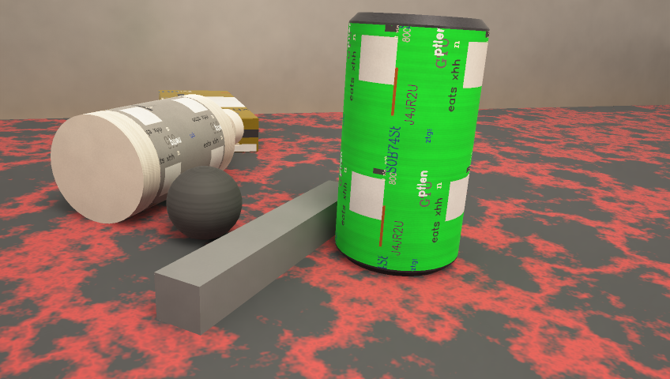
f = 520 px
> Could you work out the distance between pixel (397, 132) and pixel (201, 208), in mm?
106 mm
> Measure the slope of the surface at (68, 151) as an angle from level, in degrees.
90 deg
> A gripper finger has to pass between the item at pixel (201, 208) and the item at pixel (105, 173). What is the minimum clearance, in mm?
13 mm
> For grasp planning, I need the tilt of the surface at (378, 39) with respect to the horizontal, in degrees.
90 deg
